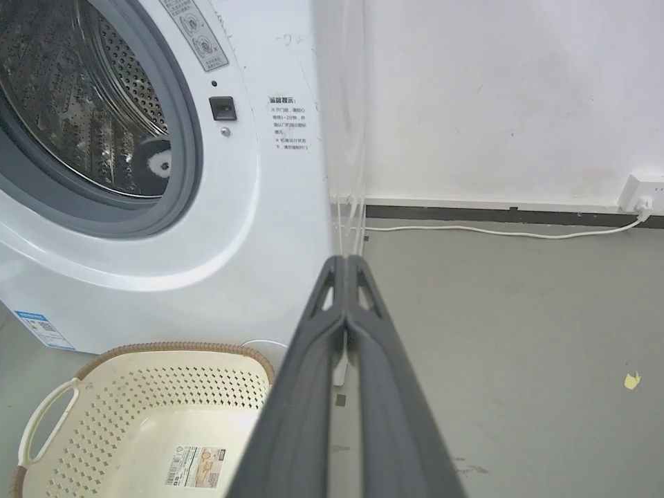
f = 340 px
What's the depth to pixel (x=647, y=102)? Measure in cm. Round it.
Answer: Pixel (x=647, y=102) sits about 69 cm away.
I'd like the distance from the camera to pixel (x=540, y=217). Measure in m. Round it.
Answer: Looks like 0.88 m.
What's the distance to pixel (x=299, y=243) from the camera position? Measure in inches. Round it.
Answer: Looks like 15 in.
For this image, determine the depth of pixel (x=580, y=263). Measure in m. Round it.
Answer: About 0.79 m.
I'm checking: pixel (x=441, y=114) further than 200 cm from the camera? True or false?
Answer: false
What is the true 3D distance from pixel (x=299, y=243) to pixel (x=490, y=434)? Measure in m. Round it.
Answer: They're about 0.44 m apart.
